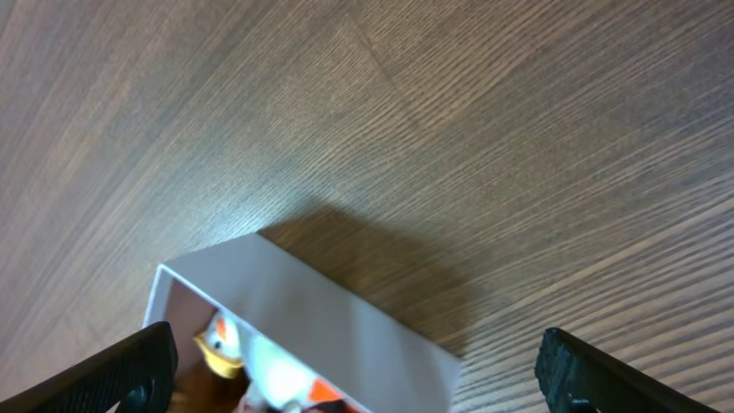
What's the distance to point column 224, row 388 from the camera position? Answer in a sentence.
The range from the camera to point column 224, row 388 is 12 inches.
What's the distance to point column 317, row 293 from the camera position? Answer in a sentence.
The range from the camera to point column 317, row 293 is 10 inches.
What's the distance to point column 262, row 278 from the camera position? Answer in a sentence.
The range from the camera to point column 262, row 278 is 10 inches.
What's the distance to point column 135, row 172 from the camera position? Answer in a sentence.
The range from the camera to point column 135, row 172 is 14 inches.
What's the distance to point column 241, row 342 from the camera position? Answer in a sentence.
The range from the camera to point column 241, row 342 is 10 inches.
